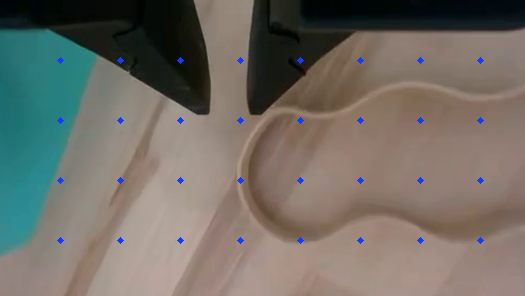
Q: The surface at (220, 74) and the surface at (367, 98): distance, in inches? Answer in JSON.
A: {"result_in": 2.4}
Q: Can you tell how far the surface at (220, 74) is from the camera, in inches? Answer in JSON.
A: {"result_in": 5.8}
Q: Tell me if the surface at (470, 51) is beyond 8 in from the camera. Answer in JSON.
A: {"result": false}
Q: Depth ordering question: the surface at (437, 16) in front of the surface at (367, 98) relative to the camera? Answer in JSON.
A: {"result": true}
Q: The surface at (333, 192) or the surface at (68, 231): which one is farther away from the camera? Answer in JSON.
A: {"result": "surface at (68, 231)"}
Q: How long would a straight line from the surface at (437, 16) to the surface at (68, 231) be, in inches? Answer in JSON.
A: {"result_in": 7.0}
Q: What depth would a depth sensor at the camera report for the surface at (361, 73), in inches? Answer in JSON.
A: {"result_in": 5.3}
